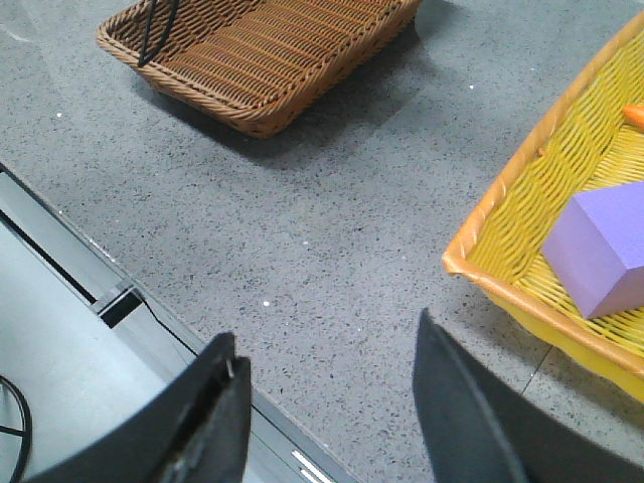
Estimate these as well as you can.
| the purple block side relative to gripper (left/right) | Right. |
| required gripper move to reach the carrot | Right by 273 mm; up by 13 mm; forward by 354 mm. |
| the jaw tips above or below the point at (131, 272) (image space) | Below. |
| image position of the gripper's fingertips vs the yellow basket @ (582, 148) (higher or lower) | Lower. |
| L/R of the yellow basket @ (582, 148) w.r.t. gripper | Right. |
